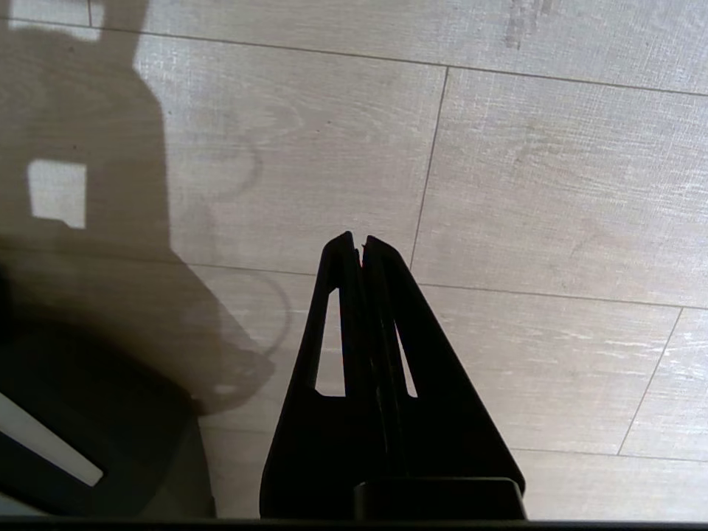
distance camera to the surface at (546, 503): 24.2 in
estimated depth of the surface at (4, 239): 16.7 in
range to the surface at (160, 479): 13.7 in
depth offset the surface at (546, 490) relative to the surface at (88, 138): 8.2 in
depth reading for the surface at (204, 337): 18.8 in
distance camera to the surface at (32, 318): 18.0 in
